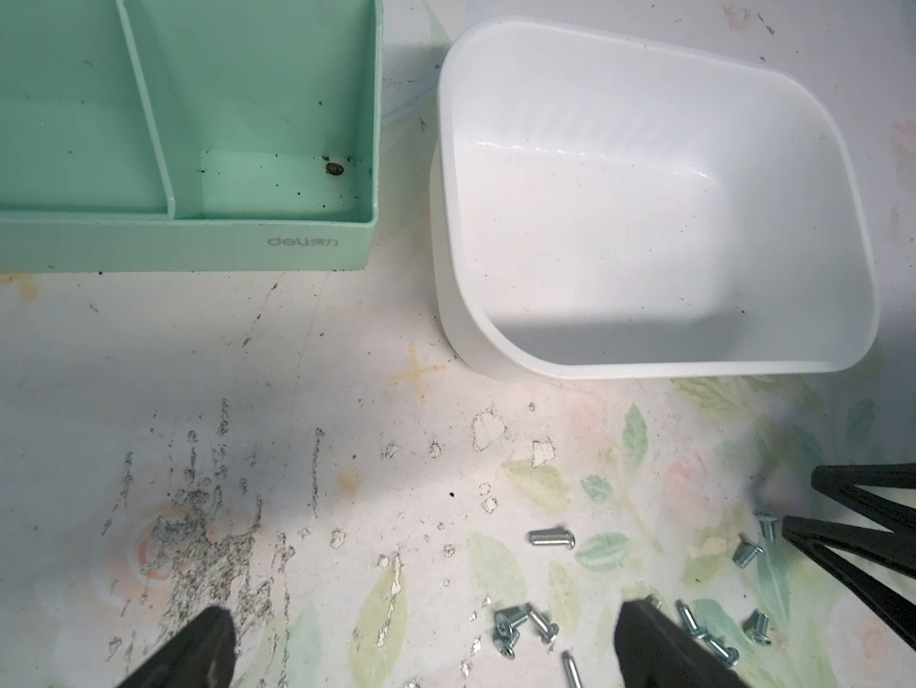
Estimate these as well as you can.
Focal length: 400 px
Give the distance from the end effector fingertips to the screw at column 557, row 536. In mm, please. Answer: Approximately 147 millimetres.
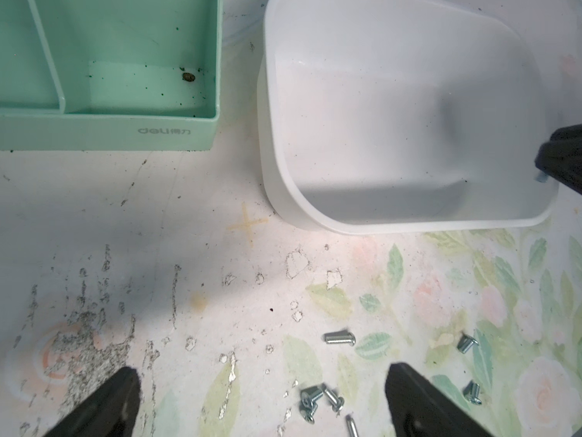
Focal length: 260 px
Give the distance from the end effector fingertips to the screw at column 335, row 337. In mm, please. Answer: Approximately 130 millimetres.
